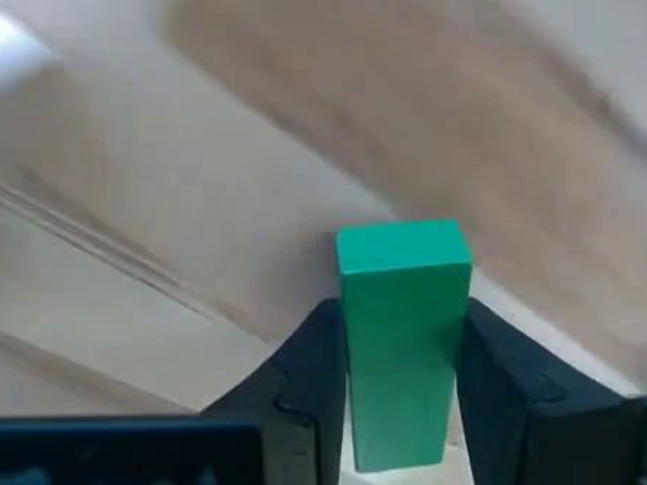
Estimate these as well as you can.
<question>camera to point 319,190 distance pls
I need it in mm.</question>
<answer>97 millimetres</answer>
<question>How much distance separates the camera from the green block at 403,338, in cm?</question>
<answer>9.4 centimetres</answer>
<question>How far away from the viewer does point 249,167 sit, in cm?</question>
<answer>9.4 centimetres</answer>
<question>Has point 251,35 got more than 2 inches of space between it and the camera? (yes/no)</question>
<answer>yes</answer>
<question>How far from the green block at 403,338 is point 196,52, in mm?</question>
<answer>66 millimetres</answer>
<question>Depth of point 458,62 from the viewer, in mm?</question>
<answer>81 millimetres</answer>
